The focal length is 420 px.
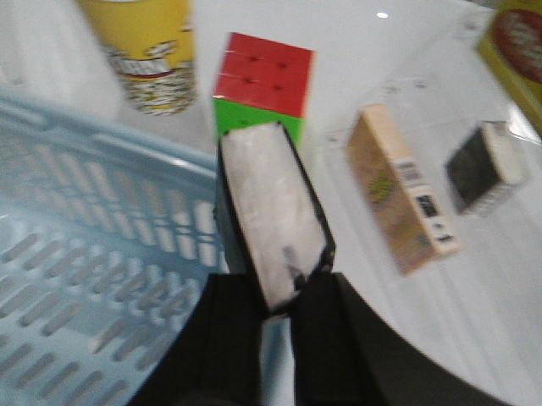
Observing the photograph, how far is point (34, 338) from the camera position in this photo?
36.4 cm

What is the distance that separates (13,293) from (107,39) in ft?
0.792

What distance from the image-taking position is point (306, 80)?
408 mm

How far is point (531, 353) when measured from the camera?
1.338ft

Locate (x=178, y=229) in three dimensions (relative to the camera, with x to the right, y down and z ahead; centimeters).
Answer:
(-7.2, 2.9, 33.1)

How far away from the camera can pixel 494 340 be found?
0.410 meters

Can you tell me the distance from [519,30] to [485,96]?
22.7 cm

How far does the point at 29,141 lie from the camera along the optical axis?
27.8 centimetres

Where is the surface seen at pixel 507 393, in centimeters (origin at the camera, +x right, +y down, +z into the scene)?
(22.2, 18.7, 39.0)

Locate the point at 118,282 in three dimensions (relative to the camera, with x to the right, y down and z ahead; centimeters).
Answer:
(-14.0, 8.3, 39.1)

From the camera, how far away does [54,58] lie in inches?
19.54

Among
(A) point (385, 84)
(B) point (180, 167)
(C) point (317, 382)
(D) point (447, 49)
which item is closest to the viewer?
(C) point (317, 382)

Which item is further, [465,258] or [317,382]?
[465,258]

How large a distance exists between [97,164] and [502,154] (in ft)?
0.970

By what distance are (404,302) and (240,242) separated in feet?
1.176

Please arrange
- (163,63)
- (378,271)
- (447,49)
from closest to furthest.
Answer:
(163,63)
(378,271)
(447,49)

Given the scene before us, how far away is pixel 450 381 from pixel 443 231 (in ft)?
1.002

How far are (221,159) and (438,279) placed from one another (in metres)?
0.383

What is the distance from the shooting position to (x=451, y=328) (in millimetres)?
411

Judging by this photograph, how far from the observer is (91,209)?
13.91 inches

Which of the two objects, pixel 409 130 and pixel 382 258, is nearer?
pixel 382 258

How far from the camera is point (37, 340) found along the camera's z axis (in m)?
0.363
